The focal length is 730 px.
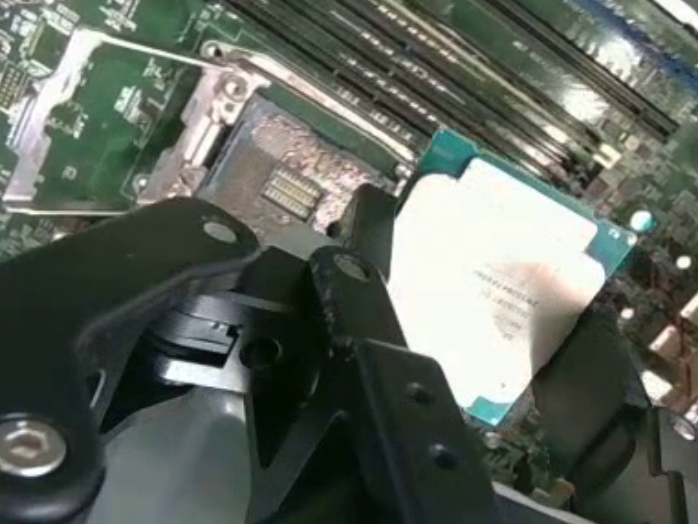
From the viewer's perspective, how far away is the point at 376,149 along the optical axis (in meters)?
0.272

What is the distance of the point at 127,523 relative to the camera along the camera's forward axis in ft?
0.779

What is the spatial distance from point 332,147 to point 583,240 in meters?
0.147

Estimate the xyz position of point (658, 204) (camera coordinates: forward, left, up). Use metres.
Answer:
(0.271, -0.120, 0.023)

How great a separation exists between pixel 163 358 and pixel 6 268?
2.7 centimetres

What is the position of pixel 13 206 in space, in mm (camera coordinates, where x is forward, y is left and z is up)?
(233, 101, 16)

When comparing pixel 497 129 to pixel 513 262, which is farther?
pixel 497 129

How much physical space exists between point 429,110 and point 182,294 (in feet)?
0.602

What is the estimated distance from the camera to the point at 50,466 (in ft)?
0.206

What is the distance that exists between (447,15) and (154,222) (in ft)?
0.590

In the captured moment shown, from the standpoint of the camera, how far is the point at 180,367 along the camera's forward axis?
104mm

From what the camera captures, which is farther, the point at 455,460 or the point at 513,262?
the point at 513,262

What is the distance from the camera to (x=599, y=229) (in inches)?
5.41

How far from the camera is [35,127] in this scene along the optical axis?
21.7 centimetres

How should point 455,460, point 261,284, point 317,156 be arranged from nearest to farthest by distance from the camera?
point 455,460
point 261,284
point 317,156

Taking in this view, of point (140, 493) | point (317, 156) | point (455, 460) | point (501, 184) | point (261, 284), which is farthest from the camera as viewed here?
point (317, 156)

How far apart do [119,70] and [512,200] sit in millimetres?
183

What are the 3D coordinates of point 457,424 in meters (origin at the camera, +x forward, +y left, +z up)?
(0.083, -0.013, -0.019)

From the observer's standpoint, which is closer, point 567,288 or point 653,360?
point 567,288

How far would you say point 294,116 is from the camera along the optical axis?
0.879 ft

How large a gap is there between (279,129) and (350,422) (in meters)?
0.198

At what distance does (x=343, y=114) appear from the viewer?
26.8 centimetres

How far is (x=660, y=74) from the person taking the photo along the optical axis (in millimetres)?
253
